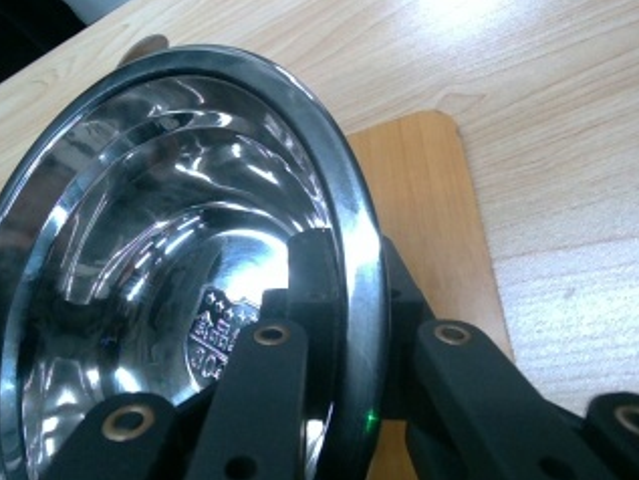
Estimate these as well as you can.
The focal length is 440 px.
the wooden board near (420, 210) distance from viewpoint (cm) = 15.4
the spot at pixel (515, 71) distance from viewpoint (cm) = 16.4
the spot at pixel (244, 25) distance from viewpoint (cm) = 25.0
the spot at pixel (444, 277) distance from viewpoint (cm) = 14.1
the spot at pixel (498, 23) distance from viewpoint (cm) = 17.5
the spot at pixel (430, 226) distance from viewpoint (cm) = 15.0
